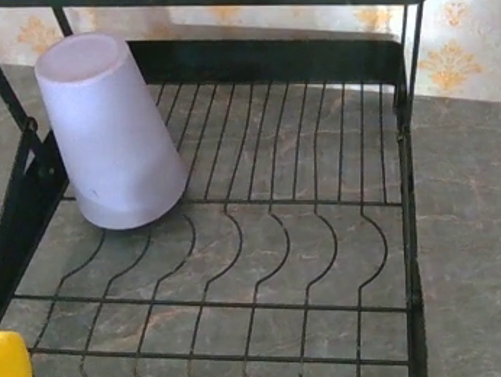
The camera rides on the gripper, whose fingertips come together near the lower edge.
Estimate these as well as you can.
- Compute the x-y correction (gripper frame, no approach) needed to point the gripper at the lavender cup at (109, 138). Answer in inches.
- Move 5.4 in left and 3.6 in down.
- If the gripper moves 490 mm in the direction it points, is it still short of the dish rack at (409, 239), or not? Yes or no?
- No.
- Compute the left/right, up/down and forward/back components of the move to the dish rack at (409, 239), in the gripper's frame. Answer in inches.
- Move the gripper 2.5 in right, 5.4 in down and 9.0 in forward.
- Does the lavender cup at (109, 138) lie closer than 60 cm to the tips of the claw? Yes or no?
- Yes.
